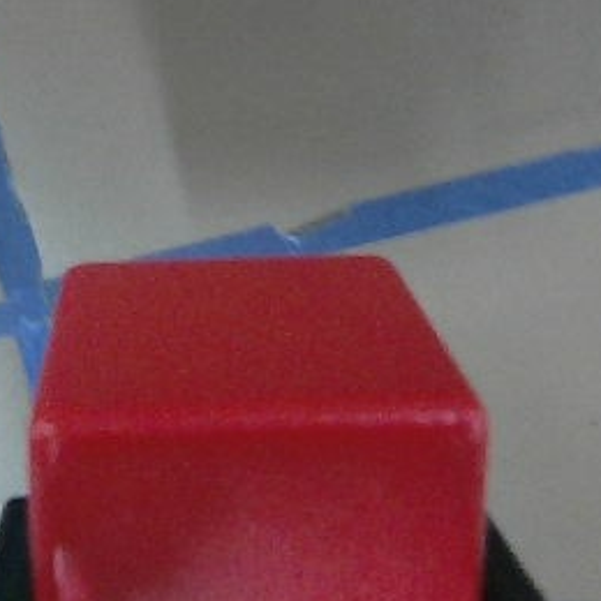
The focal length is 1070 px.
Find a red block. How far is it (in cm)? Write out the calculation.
Pixel: (260, 431)
Edges: (31, 490), (481, 490)
Size in pixels = 481 - 31 = 450 px
Physical size: about 5.0 cm
Depth = focal length * physical size / size in pixels = 1070 * 5.0 / 450 = 11.9 cm
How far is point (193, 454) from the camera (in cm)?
11.8
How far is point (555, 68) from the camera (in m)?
0.216
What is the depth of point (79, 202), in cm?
22.1
